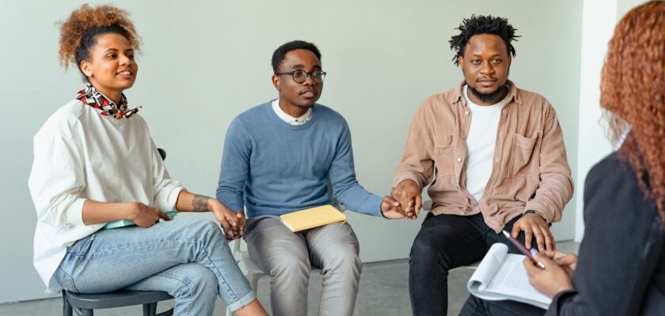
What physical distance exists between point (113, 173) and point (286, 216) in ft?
2.26

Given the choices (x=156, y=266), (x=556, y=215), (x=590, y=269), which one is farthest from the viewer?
(x=556, y=215)

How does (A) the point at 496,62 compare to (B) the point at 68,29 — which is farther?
(A) the point at 496,62

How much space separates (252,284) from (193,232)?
531 mm

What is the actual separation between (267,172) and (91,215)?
0.88 m

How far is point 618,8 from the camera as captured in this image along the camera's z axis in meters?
3.92

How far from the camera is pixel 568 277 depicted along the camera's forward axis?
1.47 metres

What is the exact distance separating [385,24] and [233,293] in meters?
2.16

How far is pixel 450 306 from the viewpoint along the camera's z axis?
321 cm

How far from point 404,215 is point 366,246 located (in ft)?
4.69

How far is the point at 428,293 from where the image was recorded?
2318 millimetres

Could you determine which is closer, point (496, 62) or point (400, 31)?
point (496, 62)

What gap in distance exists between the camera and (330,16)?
3574mm

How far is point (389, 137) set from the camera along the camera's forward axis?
382 cm

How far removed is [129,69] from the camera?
2174mm

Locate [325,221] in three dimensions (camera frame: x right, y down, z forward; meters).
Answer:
(-0.03, 0.25, 2.43)

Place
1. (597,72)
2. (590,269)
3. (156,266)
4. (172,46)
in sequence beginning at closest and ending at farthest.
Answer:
(590,269) → (156,266) → (172,46) → (597,72)

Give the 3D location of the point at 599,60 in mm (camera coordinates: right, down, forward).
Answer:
(1752, -641, 4129)

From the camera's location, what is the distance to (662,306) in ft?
4.05

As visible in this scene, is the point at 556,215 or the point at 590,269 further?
the point at 556,215

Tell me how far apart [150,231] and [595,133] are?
321 centimetres

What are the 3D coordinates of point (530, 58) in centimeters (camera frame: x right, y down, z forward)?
(130, -65, 412)

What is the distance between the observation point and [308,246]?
2523 millimetres
